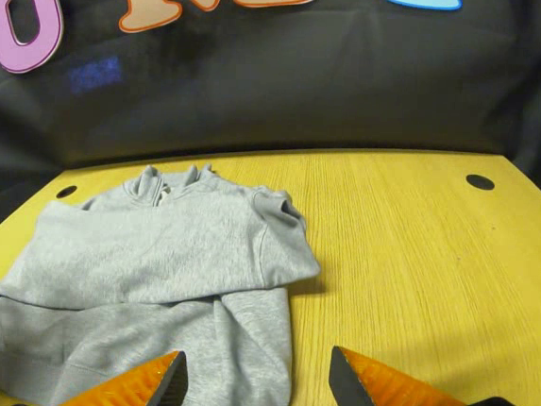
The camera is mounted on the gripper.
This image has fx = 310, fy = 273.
depth at the table at x=449, y=261 (m)	0.299
point x=99, y=60 z-depth (m)	0.488
camera depth of point x=96, y=375 (m)	0.191
